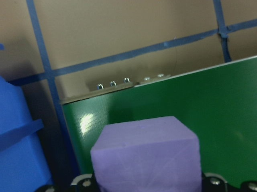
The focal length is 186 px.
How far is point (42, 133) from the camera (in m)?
0.27
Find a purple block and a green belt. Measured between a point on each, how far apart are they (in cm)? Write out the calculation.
Purple block: at (146, 158), depth ≈ 12.0 cm
Green belt: at (86, 122), depth ≈ 18.5 cm
Offset across the image ≈ 5.5 cm
Depth offset = 18.5 - 12.0 = 6.5 cm
Straight-line distance = √(offset across the image² + depth offset²) = √(5.5² + 6.5²) = 8.5 cm
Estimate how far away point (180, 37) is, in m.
0.25
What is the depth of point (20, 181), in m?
0.21
